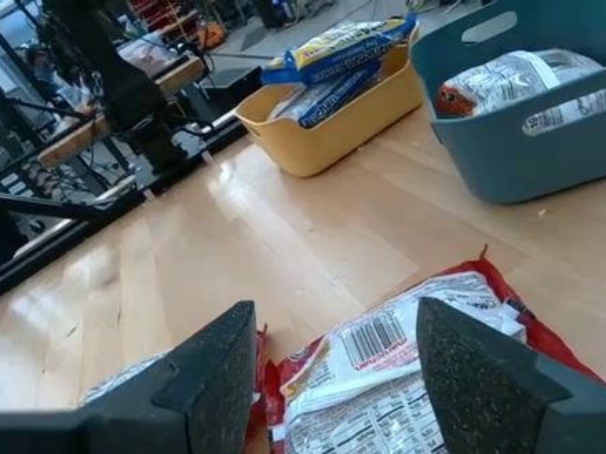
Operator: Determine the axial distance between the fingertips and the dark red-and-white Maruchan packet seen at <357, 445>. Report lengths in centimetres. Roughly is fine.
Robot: Approximately 5 centimetres.
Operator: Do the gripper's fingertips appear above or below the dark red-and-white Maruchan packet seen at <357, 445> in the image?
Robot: Above.
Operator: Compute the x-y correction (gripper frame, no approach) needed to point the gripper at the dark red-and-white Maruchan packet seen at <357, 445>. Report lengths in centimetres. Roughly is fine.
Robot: Right: 2 centimetres, down: 9 centimetres.
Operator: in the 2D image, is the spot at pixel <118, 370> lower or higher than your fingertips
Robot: Lower.
